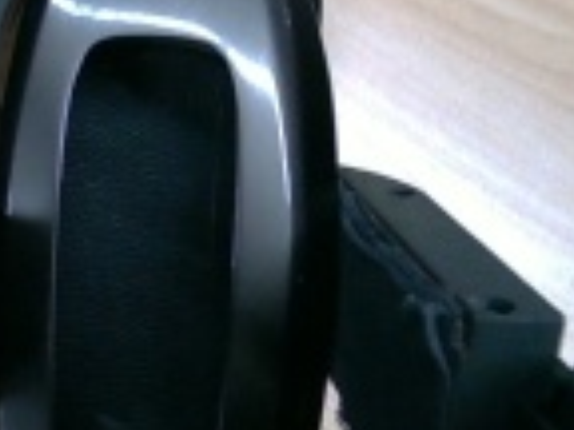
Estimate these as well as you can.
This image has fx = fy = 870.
Who's closer to the camera, the point at 288,328 or the point at 384,29? Answer in JSON.
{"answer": "point at 288,328"}
Compare the depth of the point at 556,248 and the glossy black oval key fob at 149,288. Which is farther? Answer in JSON.
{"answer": "point at 556,248"}
In this picture, how far from the camera is the point at 372,284, in inches? Answer in JSON.
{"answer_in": 3.5}
